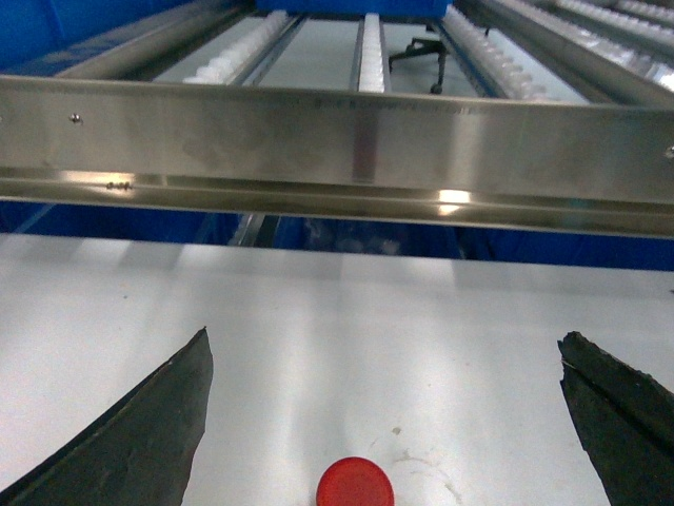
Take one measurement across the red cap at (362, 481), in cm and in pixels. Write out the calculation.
Real size ≈ 3.4 cm
Edge pixels: (319, 481), (390, 481)
Size in pixels = 390 - 319 = 71 px
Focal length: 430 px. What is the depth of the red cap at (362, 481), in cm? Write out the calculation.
Depth = focal length * real size / size in pixels = 430 * 3.4 / 71 = 20.6 cm
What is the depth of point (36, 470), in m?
0.063
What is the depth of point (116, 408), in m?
0.075
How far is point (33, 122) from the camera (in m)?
0.284
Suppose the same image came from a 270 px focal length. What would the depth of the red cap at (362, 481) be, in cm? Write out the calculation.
Depth = focal length * real size / size in pixels = 270 * 3.4 / 71 = 12.9 cm
